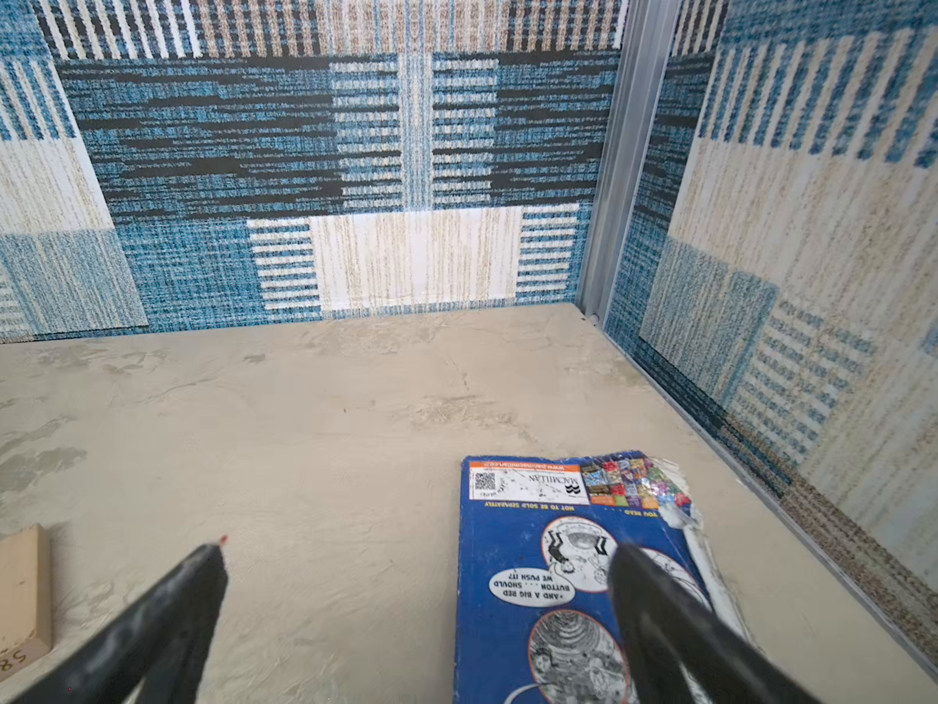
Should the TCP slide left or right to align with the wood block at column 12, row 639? Left
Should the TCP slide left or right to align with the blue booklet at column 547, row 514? Right
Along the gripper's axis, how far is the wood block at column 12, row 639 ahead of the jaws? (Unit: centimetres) 5 centimetres
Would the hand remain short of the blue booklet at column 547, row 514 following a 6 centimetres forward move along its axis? Yes
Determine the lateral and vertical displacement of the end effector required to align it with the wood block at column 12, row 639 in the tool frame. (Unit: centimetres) 19 centimetres left, 12 centimetres down
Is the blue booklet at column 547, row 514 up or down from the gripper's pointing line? Down
